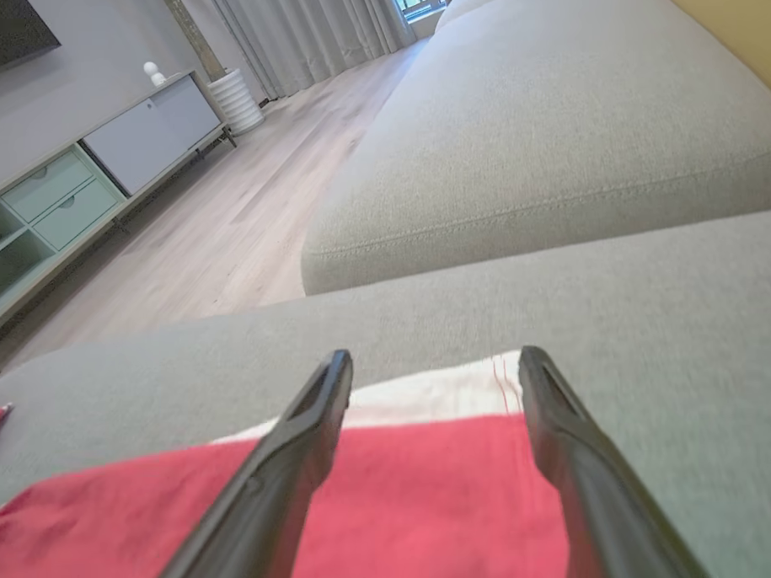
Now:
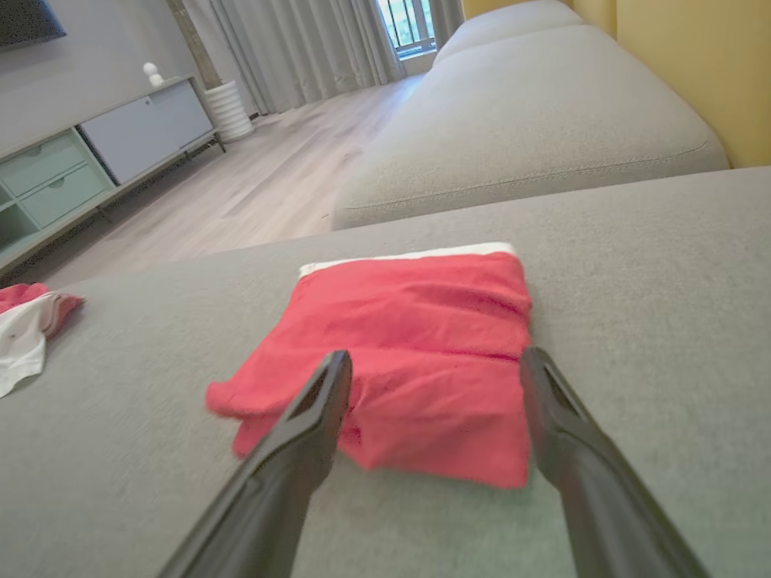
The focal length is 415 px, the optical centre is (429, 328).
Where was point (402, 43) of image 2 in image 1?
[409, 4]
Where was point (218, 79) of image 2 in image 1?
[222, 69]
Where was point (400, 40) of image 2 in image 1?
[407, 1]
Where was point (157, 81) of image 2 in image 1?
[159, 80]
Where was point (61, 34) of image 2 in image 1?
[57, 44]
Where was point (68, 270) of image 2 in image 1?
[89, 290]
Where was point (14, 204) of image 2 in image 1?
[27, 230]
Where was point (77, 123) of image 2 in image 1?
[79, 138]
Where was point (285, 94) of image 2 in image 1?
[292, 76]
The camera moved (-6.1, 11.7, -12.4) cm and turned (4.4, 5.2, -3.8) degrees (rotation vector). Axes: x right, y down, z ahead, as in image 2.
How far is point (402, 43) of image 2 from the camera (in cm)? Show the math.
In image 1: (409, 4)
Lens distortion: small
Corrected for the turn = (409, 4) rotated by (-4.4, -5.2, 3.8) degrees = (393, 49)
Parallax in x = 393 − 402 = -9 px, too small to triangulate
Depth ≈ 332.0 cm
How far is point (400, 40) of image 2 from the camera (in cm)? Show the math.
In image 1: (407, 1)
Lens distortion: small
Corrected for the turn = (407, 1) rotated by (-4.4, -5.2, 3.8) degrees = (391, 46)
Parallax in x = 391 − 400 = -9 px, too small to triangulate
Depth ≈ 331.3 cm
